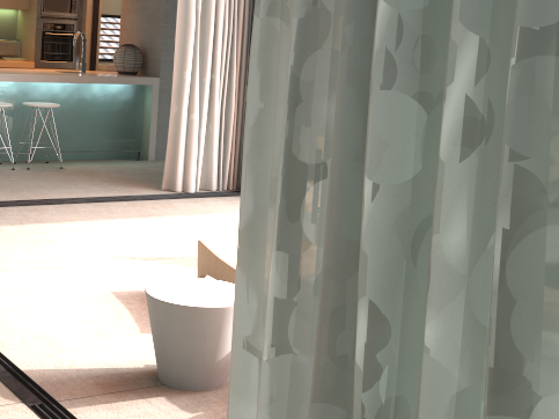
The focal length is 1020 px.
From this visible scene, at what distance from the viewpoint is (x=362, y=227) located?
6.28 feet

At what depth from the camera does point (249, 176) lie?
223cm

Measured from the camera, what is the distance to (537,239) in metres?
1.66

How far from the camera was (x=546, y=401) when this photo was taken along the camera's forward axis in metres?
1.74

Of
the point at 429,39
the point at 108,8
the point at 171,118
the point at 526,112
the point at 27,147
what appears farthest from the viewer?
the point at 108,8

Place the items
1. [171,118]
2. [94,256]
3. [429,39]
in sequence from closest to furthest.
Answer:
[429,39] < [94,256] < [171,118]

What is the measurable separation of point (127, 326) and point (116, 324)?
0.07 m

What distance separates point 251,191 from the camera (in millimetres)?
2233

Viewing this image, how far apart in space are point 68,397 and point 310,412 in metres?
2.44

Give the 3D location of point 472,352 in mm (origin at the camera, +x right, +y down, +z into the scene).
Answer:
(326, 238, 1815)

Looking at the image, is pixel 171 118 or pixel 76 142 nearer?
pixel 171 118

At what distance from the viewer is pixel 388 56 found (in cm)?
183

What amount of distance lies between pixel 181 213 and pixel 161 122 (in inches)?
112

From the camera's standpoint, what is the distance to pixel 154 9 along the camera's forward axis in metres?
10.9

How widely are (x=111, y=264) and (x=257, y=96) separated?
451cm

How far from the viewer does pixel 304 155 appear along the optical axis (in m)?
2.16

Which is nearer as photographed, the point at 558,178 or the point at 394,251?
the point at 558,178

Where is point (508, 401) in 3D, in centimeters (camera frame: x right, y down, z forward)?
(36, 30, 171)

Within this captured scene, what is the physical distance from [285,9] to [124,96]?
887 centimetres

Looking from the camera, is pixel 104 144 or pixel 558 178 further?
pixel 104 144

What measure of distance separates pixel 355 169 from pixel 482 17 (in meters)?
0.41

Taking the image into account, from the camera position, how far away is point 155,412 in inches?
167

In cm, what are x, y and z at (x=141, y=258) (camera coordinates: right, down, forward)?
(-90, 32, 676)
